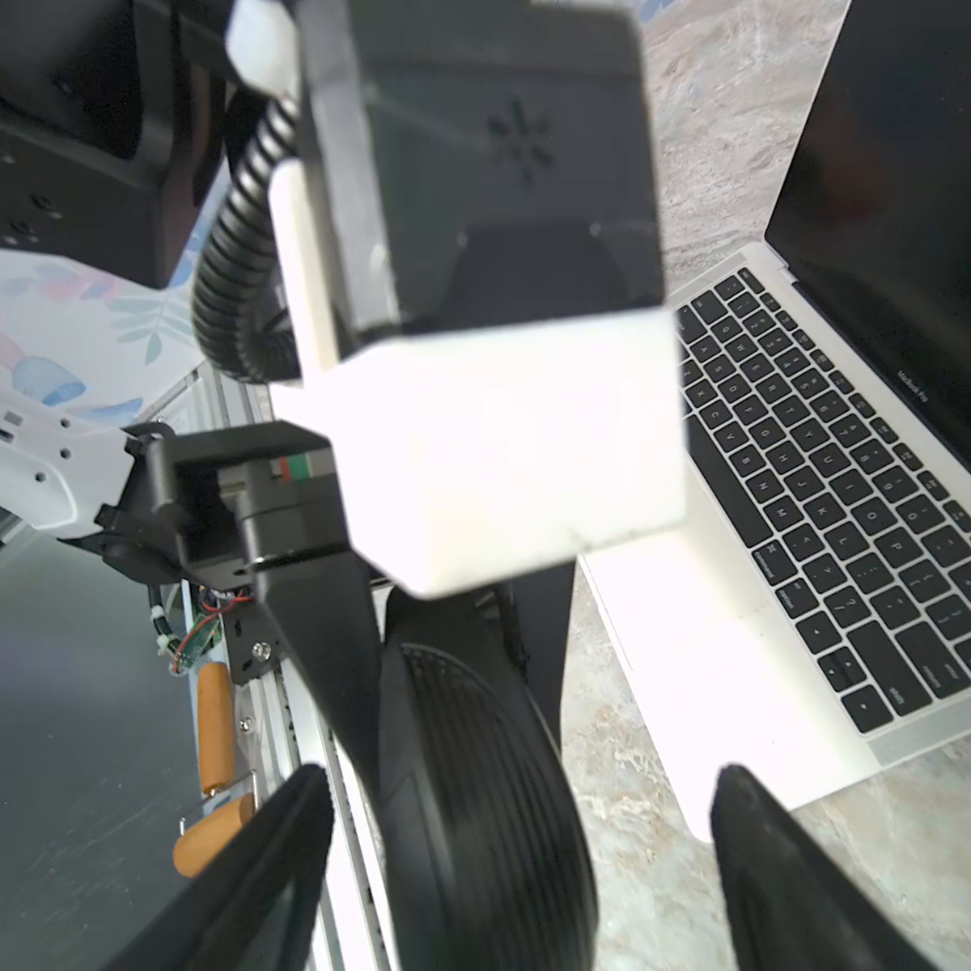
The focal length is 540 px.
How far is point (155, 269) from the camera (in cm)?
14.6
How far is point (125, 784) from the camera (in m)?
0.437
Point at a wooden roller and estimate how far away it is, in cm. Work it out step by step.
Pixel: (218, 733)
Opposite edges: (214, 662), (218, 789)
Apparent span = sqrt((218 - 214)**2 + (789 - 662)**2) = 127 px
Real span ~ 8.9 cm
Depth = focal length * real span / apparent span = 540 * 8.9 / 127 = 37.8 cm
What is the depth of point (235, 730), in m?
0.418
